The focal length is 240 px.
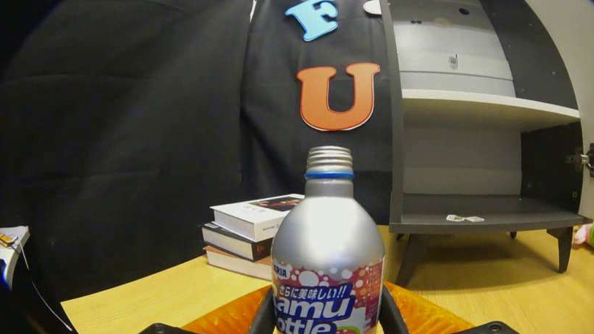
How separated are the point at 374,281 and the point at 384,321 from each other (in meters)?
0.04

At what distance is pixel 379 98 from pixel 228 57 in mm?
650

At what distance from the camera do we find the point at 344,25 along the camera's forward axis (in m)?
0.84

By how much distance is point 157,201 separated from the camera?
2.259ft

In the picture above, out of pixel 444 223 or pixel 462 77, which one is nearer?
pixel 444 223

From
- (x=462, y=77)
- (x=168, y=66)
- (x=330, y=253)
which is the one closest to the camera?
(x=330, y=253)

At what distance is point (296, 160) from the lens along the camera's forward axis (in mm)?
854

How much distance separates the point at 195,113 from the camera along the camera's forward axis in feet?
2.57

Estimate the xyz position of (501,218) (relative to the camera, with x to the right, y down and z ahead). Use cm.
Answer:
(30.7, 8.6, 24.5)

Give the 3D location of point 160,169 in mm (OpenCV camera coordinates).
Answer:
(-469, 3, 700)

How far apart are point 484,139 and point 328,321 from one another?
58.1cm

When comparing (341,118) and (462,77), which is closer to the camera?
(462,77)

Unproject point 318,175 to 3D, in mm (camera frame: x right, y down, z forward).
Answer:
(11, 5, 112)

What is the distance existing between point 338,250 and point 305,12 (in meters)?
1.23

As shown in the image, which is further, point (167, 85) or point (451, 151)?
point (167, 85)

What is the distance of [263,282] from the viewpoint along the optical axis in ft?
1.19

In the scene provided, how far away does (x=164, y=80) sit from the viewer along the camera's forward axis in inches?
27.49

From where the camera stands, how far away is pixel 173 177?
728 millimetres

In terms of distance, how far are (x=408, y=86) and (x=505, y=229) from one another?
450mm

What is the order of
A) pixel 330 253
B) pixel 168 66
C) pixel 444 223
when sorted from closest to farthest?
1. pixel 330 253
2. pixel 444 223
3. pixel 168 66

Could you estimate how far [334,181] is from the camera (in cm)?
11.1

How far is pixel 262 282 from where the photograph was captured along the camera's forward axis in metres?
0.36

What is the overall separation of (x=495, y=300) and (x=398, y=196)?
0.25 meters
